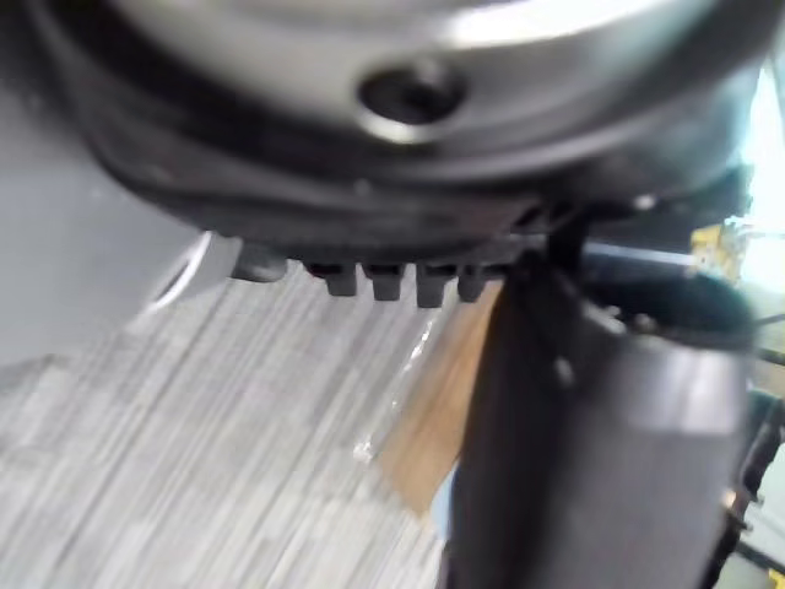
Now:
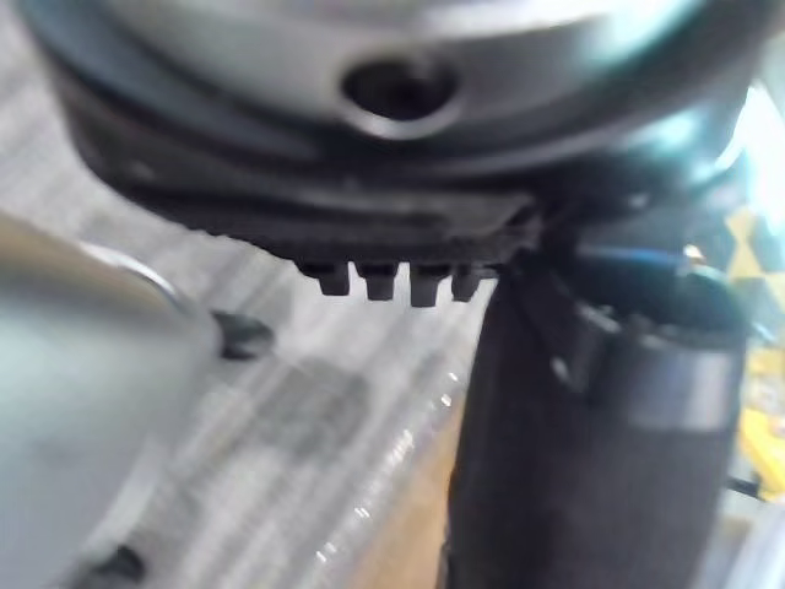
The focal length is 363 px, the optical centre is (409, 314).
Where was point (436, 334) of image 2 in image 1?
hidden
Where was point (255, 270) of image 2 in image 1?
hidden
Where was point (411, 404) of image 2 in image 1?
hidden
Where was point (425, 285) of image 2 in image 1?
on the gripper
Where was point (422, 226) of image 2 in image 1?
on the gripper
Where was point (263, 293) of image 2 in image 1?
hidden
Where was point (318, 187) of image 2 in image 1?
on the gripper
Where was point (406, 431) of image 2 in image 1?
hidden
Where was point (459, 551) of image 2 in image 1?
on the gripper
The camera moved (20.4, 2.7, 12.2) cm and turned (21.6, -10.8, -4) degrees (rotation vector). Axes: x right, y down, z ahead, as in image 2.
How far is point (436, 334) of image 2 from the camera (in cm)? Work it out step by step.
In image 1: hidden, so can't triangulate
Estimated depth: about 66.7 cm
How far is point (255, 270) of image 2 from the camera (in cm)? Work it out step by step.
In image 1: hidden, so can't triangulate
Estimated depth: about 54.9 cm
